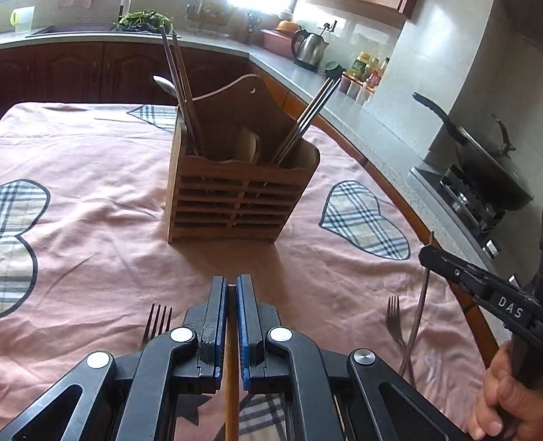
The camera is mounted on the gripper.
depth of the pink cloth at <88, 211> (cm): 27
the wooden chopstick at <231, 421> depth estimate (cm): 10
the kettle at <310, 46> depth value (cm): 129
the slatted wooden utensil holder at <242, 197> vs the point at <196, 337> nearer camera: point at <196, 337>
